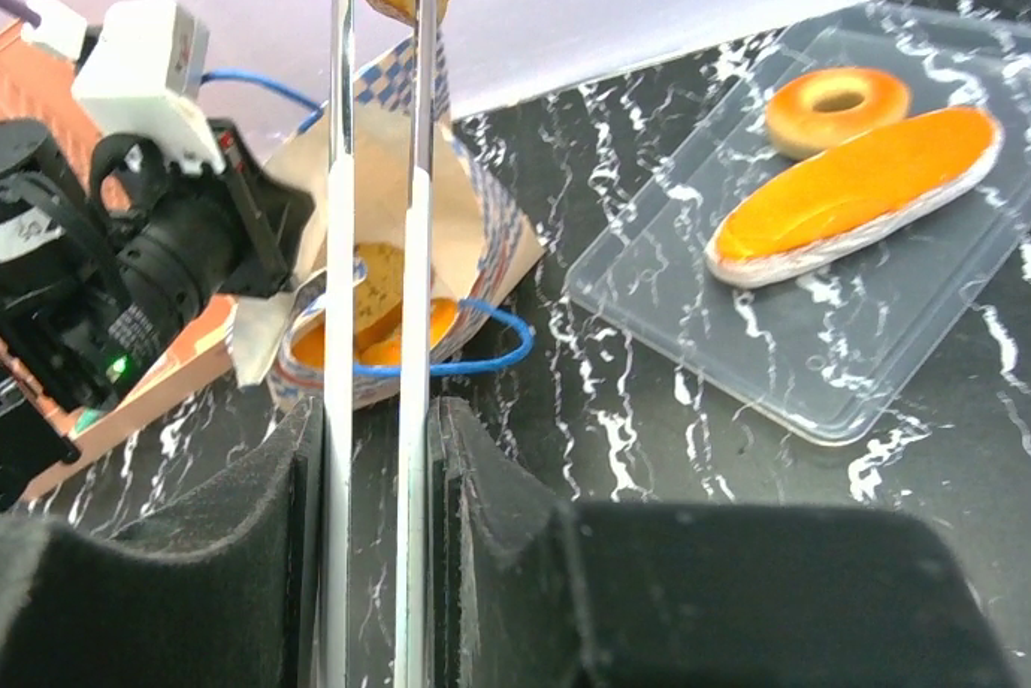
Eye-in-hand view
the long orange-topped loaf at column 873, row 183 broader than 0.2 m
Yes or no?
no
